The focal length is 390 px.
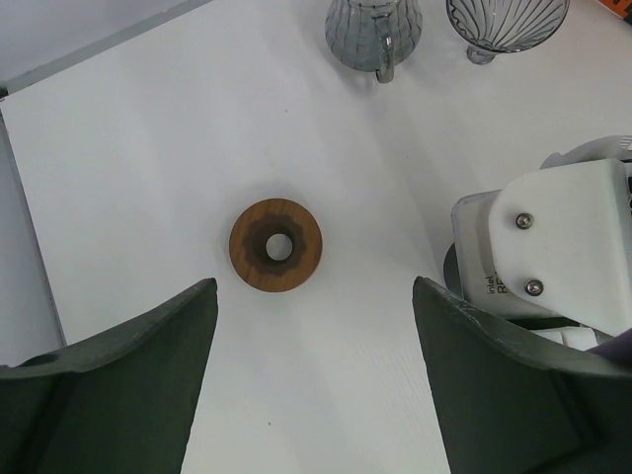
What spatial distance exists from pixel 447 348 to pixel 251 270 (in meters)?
0.315

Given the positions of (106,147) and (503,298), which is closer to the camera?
(503,298)

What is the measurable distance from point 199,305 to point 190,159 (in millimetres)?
369

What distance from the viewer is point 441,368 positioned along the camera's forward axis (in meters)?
0.116

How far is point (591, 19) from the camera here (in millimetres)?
431

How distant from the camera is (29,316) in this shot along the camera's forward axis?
0.445 m

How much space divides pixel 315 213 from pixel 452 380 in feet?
1.101

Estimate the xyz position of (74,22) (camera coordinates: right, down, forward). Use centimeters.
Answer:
(-30.2, -26.9, 47.1)

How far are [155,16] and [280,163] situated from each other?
269 millimetres

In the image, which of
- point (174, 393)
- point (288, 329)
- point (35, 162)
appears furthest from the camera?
point (35, 162)

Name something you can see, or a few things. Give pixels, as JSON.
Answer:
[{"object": "ribbed glass cone", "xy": [506, 21]}, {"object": "glass pitcher", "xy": [373, 30]}, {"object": "wooden ring", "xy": [276, 246]}]

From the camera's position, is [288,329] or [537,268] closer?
[537,268]

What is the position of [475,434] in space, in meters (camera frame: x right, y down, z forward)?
(0.037, 0.047, 0.092)

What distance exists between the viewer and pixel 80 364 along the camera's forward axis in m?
0.070

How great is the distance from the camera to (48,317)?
1.487 ft

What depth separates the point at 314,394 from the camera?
1.327ft

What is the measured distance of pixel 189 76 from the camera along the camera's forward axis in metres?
0.473

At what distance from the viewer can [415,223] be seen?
419 mm
